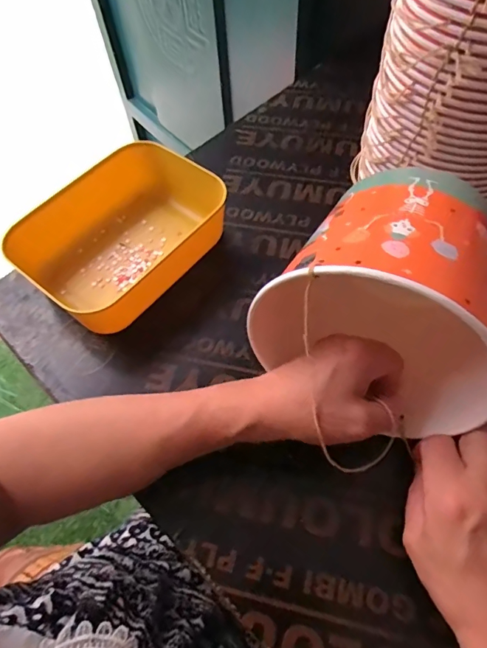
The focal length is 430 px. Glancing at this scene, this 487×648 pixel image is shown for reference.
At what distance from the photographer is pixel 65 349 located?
396 millimetres

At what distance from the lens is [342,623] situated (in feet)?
0.910

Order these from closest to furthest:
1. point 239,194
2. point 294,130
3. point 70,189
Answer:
1. point 70,189
2. point 239,194
3. point 294,130

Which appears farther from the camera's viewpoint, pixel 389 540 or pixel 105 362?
pixel 105 362

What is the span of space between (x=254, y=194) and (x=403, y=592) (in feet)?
1.299

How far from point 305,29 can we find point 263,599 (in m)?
0.648

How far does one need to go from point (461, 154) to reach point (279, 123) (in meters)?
0.246

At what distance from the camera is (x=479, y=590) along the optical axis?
0.774 feet

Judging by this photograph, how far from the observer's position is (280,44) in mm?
676

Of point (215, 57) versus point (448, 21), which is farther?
point (215, 57)

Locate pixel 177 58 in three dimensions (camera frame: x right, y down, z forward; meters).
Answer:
(-0.134, -0.536, 0.878)

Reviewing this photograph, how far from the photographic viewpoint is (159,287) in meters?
0.396

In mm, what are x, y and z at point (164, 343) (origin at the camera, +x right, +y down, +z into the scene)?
(-73, 19, 392)

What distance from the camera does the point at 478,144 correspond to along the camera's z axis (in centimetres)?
38.5

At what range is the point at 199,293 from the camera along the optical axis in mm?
415

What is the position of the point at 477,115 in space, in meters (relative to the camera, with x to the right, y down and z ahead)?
(0.192, -0.171, 0.356)

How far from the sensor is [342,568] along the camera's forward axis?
0.966 ft

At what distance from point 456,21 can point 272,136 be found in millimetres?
260

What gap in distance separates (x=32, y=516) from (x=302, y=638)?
0.201m

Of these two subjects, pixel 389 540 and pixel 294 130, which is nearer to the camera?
pixel 389 540

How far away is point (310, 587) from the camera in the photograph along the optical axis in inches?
11.39

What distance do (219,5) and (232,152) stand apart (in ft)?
1.198

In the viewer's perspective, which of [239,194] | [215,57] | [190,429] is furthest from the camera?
[215,57]
